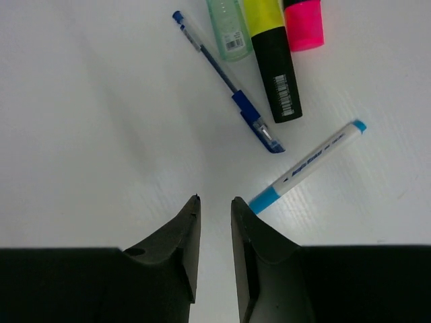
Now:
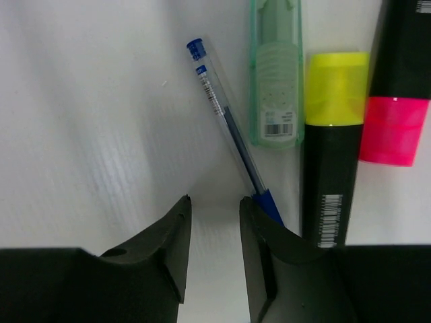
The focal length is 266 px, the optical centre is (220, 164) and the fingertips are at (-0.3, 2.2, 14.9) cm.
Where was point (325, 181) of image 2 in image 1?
[271, 67]
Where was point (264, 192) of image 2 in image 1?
[238, 91]
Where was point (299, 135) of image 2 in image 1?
[249, 45]
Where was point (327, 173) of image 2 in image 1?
[271, 62]
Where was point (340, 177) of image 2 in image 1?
[280, 63]
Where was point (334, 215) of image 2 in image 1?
[285, 90]
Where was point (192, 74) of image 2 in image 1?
[178, 32]
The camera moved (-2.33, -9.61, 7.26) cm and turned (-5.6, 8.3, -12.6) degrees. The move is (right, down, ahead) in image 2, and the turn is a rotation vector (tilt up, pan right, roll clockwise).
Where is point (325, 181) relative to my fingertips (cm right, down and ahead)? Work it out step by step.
Match in image 1: (271, 67)
Lens distortion: small
With the camera's turn undone = (271, 67) rotated by (5.6, -8.3, 12.6) degrees = (256, 49)
Parallax in y = 49 − 181 = -132 px
Pixels from centre = 49 − 164 = -115 px
Depth = (focal length × move down − pixels from centre × move ahead) ÷ parallax = (266 × (-9.61) − (-115) × 7.26) ÷ (-132) = (-2556.26 − (-834.9)) ÷ (-132) = -1721.36 ÷ (-132) = 13.0 cm
Right of the camera = (x − centre x) × depth ÷ focal length = (325 − 220) × 13.0 ÷ 266 = 5.1 cm
Down from the camera = (y − centre y) × depth ÷ focal length = (181 − 164) × 13.0 ÷ 266 = 0.8 cm
Offset = (right, down, depth) − fingertips = (5.1, 0.8, 13.0) − (-0.3, 2.2, 14.9) = (5.4, -1.4, -1.9) cm
Is that point where the fingertips would close? no
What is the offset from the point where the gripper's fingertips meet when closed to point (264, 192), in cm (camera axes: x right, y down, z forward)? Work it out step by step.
Match in image 1: (238, 91)
Lens distortion: small
With the camera's turn undone = (238, 91) rotated by (5.6, -8.3, 12.6) degrees = (219, 64)
Parallax in y = 64 − 192 = -128 px
Pixels from centre = 64 − 164 = -100 px
Depth = (focal length × move down − pixels from centre × move ahead) ÷ parallax = (266 × (-9.61) − (-100) × 7.26) ÷ (-128) = (-2556.26 − (-726)) ÷ (-128) = -1830.26 ÷ (-128) = 14.3 cm
Right of the camera = (x − centre x) × depth ÷ focal length = (264 − 220) × 14.3 ÷ 266 = 2.4 cm
Down from the camera = (y − centre y) × depth ÷ focal length = (192 − 164) × 14.3 ÷ 266 = 1.5 cm
Offset = (right, down, depth) − fingertips = (2.4, 1.5, 14.3) − (-0.3, 2.2, 14.9) = (2.7, -0.7, -0.6) cm
Is that point where the fingertips would close? maybe
